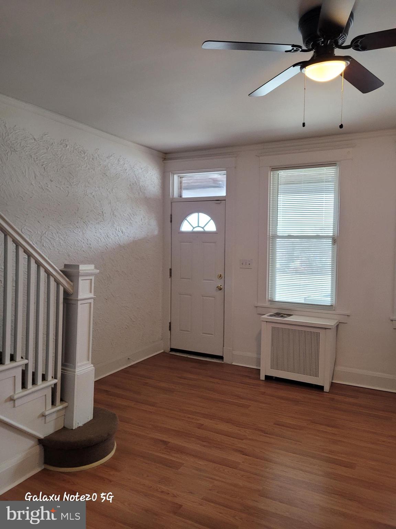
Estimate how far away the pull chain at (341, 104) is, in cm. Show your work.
Edge pixels: (342, 72), (341, 129)
Real size ≈ 30.9 cm
Apparent size = √((342 - 341)² + (129 - 72)²) = 57 px
Focal length ≈ 400 px
Distance from the camera = focal length · real size / apparent size = 400 · 30.9 / 57 = 216.8 cm
